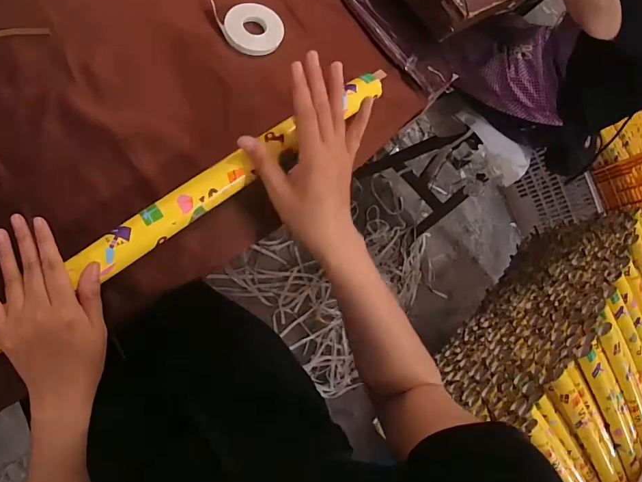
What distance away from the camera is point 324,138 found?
33.7cm

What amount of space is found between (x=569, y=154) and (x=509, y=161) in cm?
17.3

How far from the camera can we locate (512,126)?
904 millimetres

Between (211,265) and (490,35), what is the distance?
0.845 metres

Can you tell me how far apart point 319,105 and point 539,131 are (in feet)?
2.460

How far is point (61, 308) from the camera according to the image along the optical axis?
0.257 metres

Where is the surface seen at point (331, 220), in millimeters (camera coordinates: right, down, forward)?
(9, -16, 347)

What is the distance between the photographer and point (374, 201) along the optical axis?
4.392 feet

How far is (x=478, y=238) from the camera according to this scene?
148.9 cm

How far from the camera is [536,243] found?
3.186 feet

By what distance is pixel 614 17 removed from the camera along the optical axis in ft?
1.446

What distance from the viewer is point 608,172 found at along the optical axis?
1183 millimetres

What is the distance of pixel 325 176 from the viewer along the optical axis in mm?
337

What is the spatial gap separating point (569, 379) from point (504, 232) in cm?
113.0

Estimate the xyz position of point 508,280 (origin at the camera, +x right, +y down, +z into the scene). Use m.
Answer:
(0.444, 0.102, 0.919)

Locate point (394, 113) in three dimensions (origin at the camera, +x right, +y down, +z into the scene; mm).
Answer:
(89, -145, 468)
